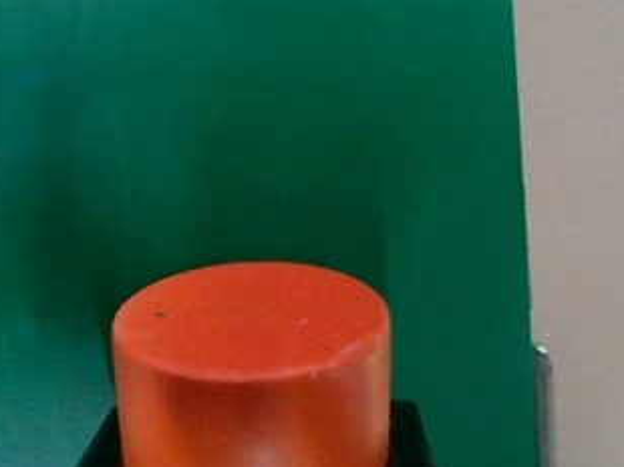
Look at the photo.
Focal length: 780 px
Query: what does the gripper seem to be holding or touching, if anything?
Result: there seem to be dark gripper parts on either side of an orange-red cylinder, though it's not clear if they're gripping it.
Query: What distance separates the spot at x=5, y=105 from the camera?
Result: 0.149 m.
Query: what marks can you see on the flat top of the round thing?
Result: a few tiny dark specks
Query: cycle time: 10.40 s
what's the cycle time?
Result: the cycle time is 10.40 s.
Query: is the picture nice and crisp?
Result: no, it's a bit soft and grainy.
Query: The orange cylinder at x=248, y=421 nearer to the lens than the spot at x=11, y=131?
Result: Yes.
